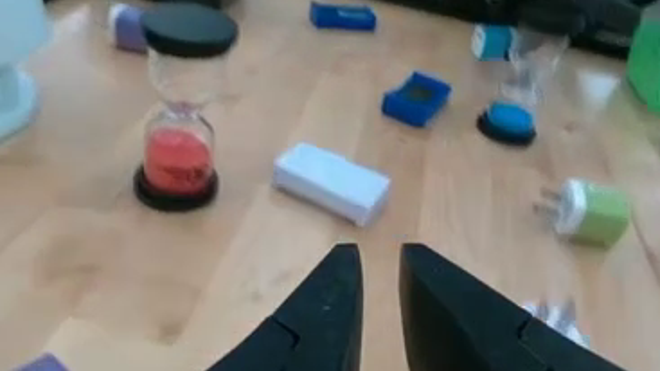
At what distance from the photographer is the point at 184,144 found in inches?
11.67

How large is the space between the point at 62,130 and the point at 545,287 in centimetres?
29.1

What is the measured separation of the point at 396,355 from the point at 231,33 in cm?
16.3

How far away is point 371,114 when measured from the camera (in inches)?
17.24

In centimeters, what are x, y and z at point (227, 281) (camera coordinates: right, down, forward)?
(-4.8, 4.5, 27.3)

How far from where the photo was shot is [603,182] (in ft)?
1.36

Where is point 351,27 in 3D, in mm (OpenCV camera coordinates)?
(21, -156, 572)

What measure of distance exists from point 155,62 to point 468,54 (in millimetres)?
386

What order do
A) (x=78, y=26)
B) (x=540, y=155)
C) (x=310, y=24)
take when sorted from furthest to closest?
1. (x=310, y=24)
2. (x=78, y=26)
3. (x=540, y=155)

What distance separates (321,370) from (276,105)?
36.9cm

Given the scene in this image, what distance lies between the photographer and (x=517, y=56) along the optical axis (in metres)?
0.42

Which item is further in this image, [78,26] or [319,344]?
[78,26]

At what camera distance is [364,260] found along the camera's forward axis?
0.30 m

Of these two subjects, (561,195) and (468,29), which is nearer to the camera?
(561,195)

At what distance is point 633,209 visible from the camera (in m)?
0.39

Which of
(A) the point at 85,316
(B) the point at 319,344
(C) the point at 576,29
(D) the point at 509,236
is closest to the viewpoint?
(B) the point at 319,344

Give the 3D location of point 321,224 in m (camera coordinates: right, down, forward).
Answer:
(-0.005, 0.021, 0.320)

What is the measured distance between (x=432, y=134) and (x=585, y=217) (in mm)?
129

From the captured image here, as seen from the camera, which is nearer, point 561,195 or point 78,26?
point 561,195

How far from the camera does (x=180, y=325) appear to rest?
24.8 centimetres

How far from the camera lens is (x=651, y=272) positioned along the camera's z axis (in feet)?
1.11

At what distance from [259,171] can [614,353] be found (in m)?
0.21

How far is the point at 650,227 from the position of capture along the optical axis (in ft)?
1.24
